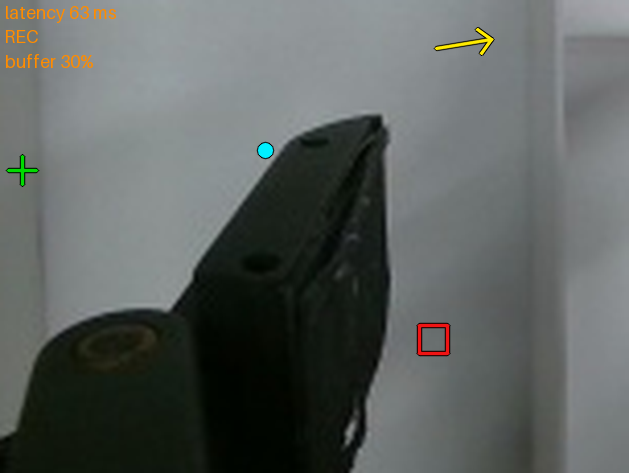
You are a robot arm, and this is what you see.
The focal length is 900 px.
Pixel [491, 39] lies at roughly 0.13m from the camera.
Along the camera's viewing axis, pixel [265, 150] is 0.14m out.
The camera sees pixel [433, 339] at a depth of 0.14m.
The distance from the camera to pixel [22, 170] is 0.15m.
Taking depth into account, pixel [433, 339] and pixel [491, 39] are 0.05m apart.
